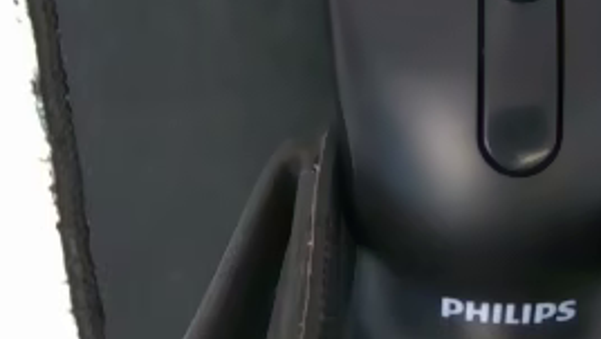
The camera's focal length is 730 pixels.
1. The spot at pixel (133,187): how much farther than the black mouse near (510,25)? Tell me briefly.
My estimate is 4.9 cm.
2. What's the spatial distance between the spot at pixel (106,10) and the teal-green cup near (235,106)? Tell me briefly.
I can't find the teal-green cup in this picture.
3. What is the distance between the spot at pixel (451,239) and the spot at pixel (454,7), measured point to point? Tell me briefly.
Somewhere around 3.2 cm.
